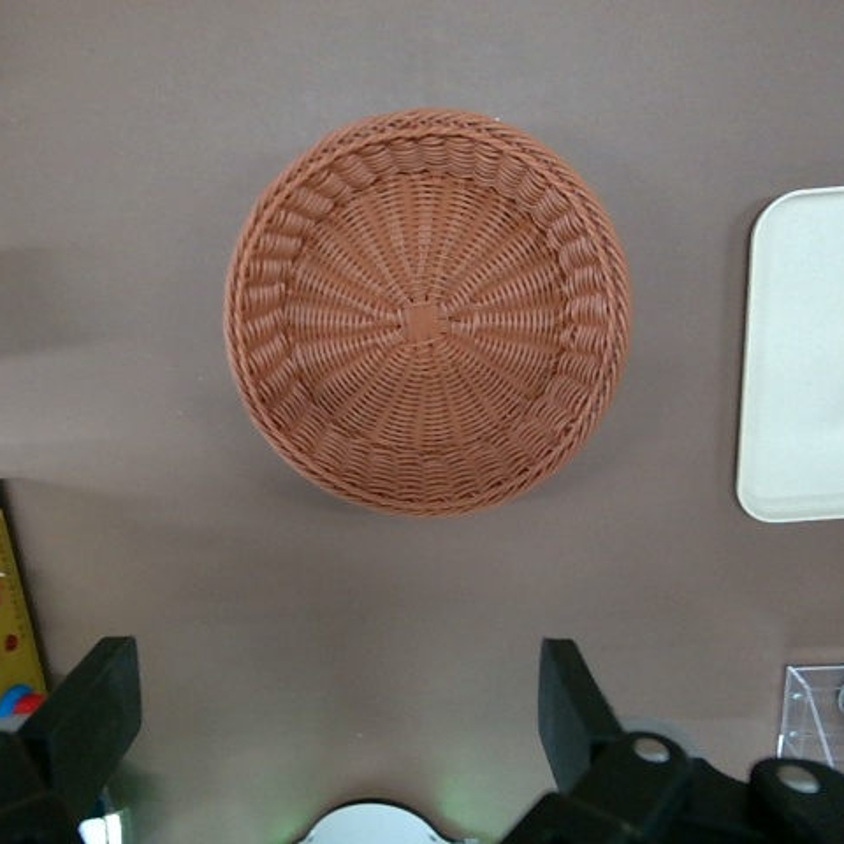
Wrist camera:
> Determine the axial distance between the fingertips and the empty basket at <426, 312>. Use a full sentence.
Looking down the gripper's axis, the fingertips are behind the empty basket at <426, 312> by 0.386 meters.
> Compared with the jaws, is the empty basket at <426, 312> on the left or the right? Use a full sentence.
In the photo, the empty basket at <426, 312> is found to the right of the gripper.
